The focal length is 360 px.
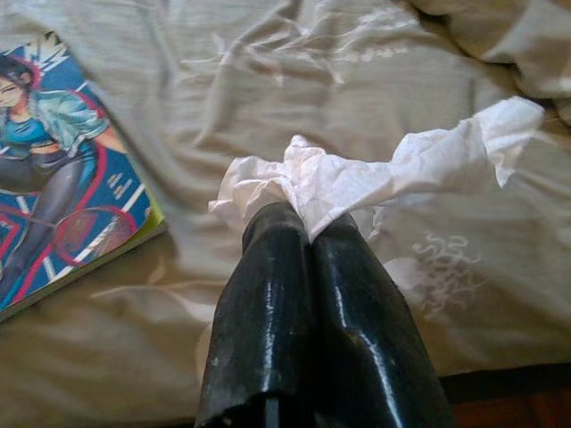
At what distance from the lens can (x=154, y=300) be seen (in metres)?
0.22

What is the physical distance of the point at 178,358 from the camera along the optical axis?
0.22 m

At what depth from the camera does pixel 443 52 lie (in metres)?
0.34

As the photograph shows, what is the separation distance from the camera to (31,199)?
227 mm

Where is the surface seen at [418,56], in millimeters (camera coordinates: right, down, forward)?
(125, -146, 332)

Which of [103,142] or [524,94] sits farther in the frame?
[524,94]

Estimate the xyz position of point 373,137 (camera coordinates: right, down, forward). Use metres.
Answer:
(0.070, -0.059, 0.286)

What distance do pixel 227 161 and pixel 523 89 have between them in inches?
10.11

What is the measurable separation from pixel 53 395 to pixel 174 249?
4.32 inches

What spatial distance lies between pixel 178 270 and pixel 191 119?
12.1 cm

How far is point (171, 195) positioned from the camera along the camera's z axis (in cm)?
24.9

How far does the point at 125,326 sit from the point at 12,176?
0.13m

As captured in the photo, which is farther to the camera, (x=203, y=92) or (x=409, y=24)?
(x=409, y=24)

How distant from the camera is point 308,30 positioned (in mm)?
337

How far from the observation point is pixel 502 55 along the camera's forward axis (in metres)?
0.30

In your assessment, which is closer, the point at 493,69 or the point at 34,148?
the point at 34,148

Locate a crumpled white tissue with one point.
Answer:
(383, 174)

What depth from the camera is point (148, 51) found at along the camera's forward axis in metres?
0.31
